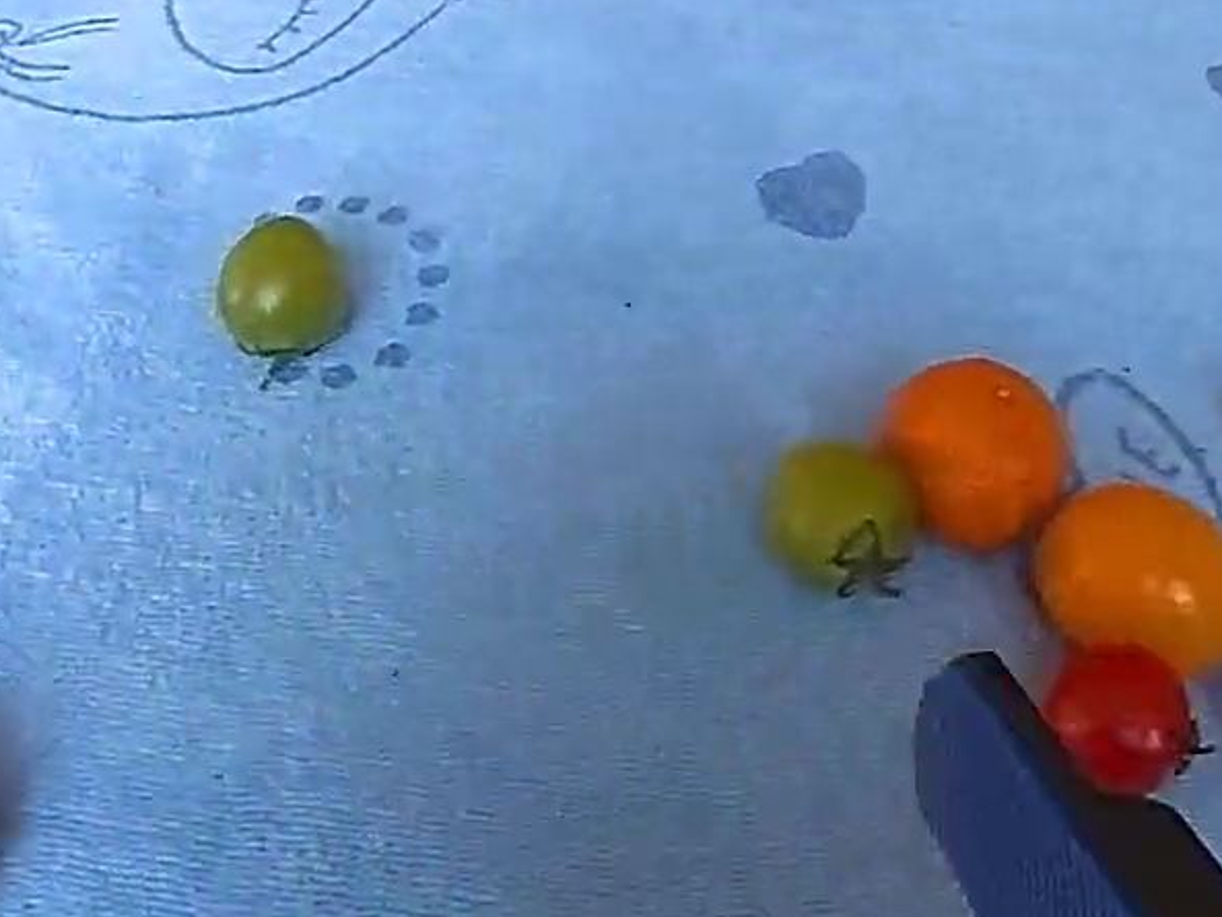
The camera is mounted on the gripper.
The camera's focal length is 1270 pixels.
When the orange at pixel 1130,563 is pulled away from the green tomato at pixel 283,285, which side of the orange at pixel 1130,563 goes first, left or right?
Options: left | right
-> right
Would pulling the orange at pixel 1130,563 toward the green tomato at pixel 283,285 mean dragging it to the right in the image?
Options: no | yes
-> no
